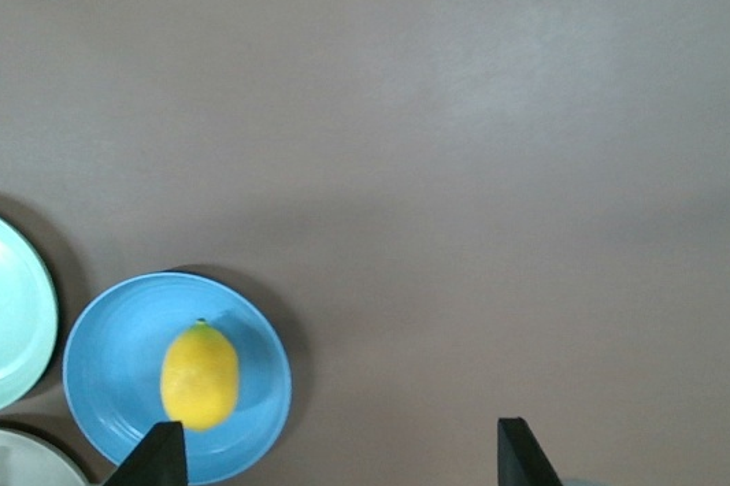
The lemon measures 59 mm across.
Along its longest axis, the lemon measures 88 mm.
The lemon is at a depth of 415 mm.
